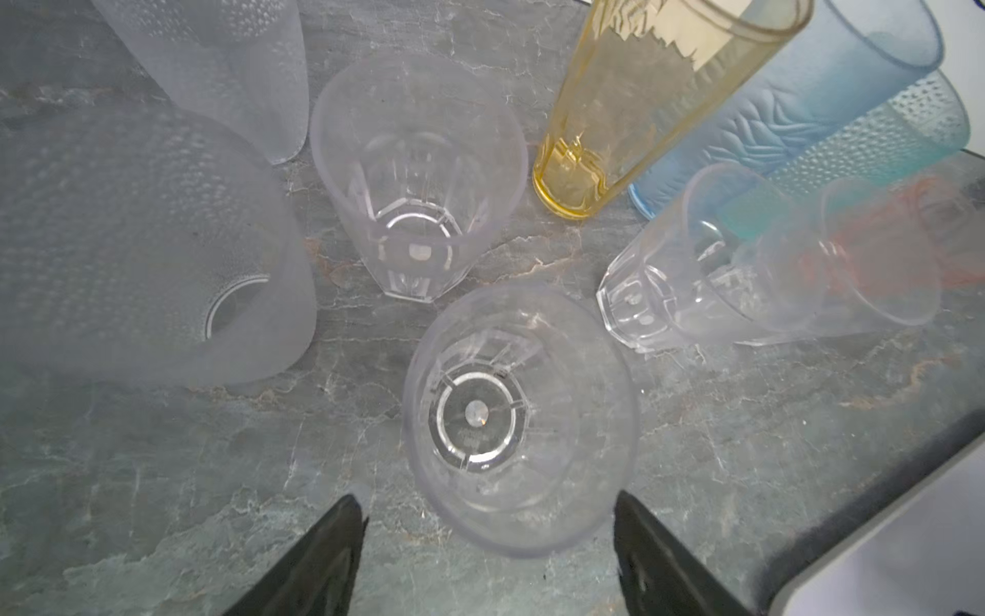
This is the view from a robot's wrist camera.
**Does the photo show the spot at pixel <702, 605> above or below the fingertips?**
below

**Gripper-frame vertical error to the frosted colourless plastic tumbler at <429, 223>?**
0.035 meters up

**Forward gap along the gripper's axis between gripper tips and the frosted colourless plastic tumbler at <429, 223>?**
roughly 0.164 meters

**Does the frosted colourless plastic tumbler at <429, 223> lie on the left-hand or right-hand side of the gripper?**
left

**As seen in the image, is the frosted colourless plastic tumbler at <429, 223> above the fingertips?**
yes

